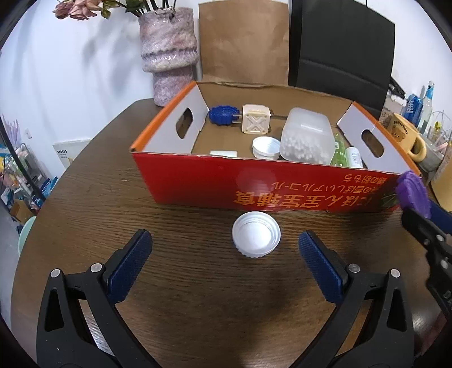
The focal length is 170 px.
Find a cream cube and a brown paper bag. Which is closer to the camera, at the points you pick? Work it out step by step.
Cream cube: at (256, 122), depth ≈ 25.4 cm
Brown paper bag: at (243, 42), depth ≈ 28.6 cm
Depths: 25.4 < 28.6
Closer to the camera: cream cube
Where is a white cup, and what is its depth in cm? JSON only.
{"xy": [264, 147], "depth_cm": 21.9}
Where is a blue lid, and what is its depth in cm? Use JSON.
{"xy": [222, 115], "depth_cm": 27.5}
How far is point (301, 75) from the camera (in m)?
0.281
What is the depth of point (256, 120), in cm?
25.1
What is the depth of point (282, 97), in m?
0.286
